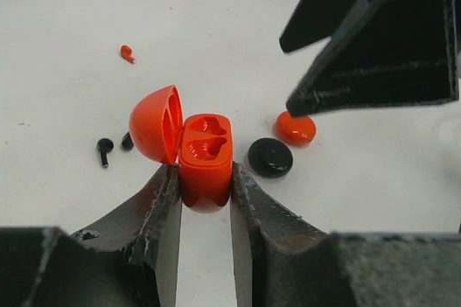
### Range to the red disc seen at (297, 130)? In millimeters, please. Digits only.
402

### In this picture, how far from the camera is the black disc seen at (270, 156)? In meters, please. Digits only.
0.362

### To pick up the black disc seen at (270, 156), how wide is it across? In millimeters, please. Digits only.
48

